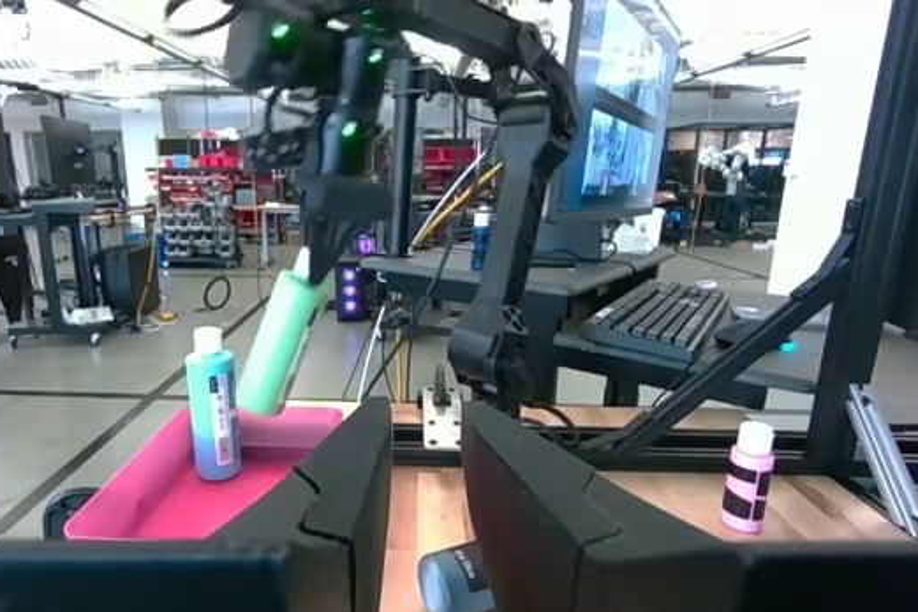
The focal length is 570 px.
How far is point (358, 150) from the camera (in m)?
0.466
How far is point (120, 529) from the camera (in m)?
0.499
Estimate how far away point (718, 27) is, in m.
4.384
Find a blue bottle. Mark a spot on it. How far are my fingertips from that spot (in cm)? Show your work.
Where the fingertips would meet: at (428, 422), depth ≈ 11.0 cm
Blue bottle: at (212, 410), depth ≈ 59.2 cm
Ahead = object depth - fingertip depth = 59.2 - 11.0 = 48.2 cm
Right of the fingertips ≈ -17.9 cm
Down from the fingertips ≈ 7.2 cm
Distance = √(ahead² + right² + down²) = √(48.2² + (-17.9)² + 7.2²) = 51.9 cm
